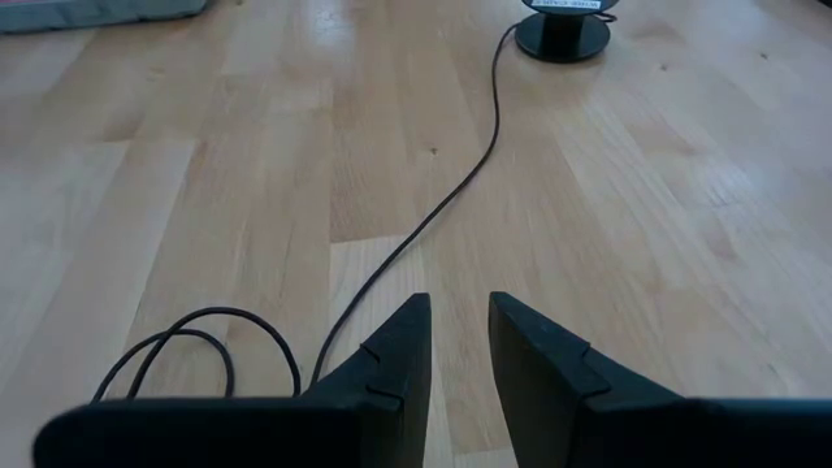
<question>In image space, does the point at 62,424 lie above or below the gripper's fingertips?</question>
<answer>In the image, the point at 62,424 is below the gripper's fingertips.</answer>
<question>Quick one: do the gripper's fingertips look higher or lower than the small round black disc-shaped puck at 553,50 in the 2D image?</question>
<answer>The gripper's fingertips are lower in the 2D image.</answer>
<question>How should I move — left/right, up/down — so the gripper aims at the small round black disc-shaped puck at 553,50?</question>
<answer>In the plane normal to the approach direction, the tool must move to align with the small round black disc-shaped puck at 553,50 by 8.5 centimeters right and 7.4 centimeters up.</answer>
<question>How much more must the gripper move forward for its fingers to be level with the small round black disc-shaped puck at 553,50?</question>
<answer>Along the tool axis, the small round black disc-shaped puck at 553,50 sits beyond the tool tip by 23.6 centimeters.</answer>
